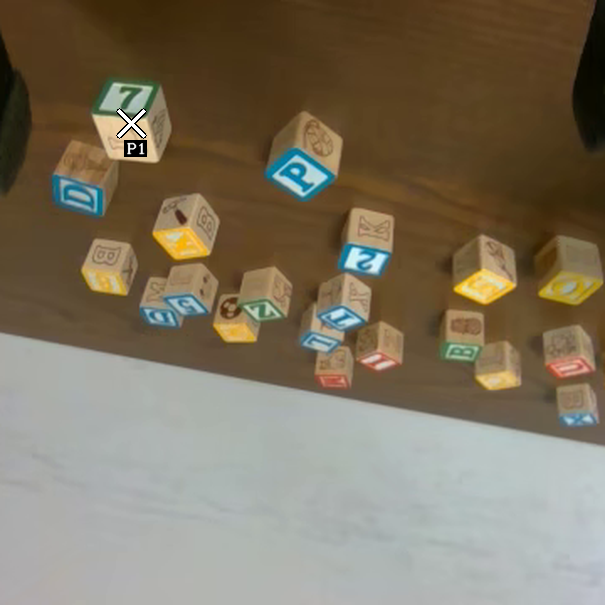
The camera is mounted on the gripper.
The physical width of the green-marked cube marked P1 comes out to 4 cm.
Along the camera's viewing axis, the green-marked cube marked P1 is 28 cm out.
